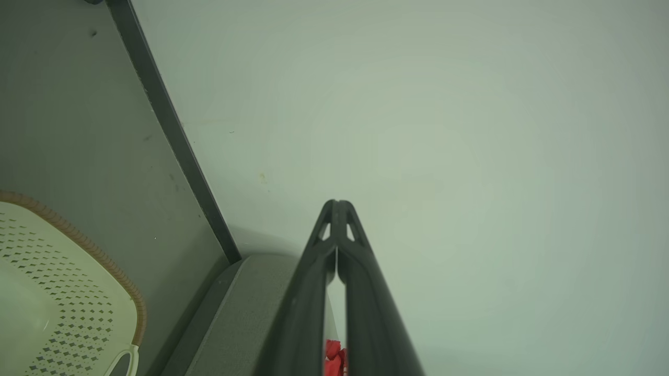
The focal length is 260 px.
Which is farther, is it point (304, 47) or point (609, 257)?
point (609, 257)

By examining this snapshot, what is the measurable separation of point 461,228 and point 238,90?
0.590 meters

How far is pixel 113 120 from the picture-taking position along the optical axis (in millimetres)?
487

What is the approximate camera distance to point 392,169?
58.1 cm

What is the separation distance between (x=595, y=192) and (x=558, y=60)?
0.947 feet

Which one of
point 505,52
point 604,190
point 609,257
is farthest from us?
point 609,257

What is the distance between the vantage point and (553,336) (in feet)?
2.493

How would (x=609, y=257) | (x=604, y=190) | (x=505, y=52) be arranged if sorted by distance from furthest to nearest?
1. (x=609, y=257)
2. (x=604, y=190)
3. (x=505, y=52)

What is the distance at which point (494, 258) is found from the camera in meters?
0.645

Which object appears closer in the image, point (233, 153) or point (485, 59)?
point (485, 59)

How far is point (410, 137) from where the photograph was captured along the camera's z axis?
0.535 m

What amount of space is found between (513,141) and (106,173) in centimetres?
79.2

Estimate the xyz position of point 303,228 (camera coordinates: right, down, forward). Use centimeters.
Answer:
(-9.1, 8.0, 69.7)

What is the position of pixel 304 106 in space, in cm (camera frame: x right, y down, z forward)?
(-6.6, -19.3, 52.2)

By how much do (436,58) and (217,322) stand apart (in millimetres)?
760

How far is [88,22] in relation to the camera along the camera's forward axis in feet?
1.393

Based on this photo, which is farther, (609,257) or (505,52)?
(609,257)

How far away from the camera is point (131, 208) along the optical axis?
52.4 cm

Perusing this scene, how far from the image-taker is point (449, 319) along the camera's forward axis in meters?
0.786

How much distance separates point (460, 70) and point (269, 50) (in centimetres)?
35.1

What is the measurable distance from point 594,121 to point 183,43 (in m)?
0.771

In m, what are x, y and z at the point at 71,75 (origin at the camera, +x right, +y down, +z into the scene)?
(-0.464, -0.217, 0.410)

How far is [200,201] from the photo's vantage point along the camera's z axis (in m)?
0.683
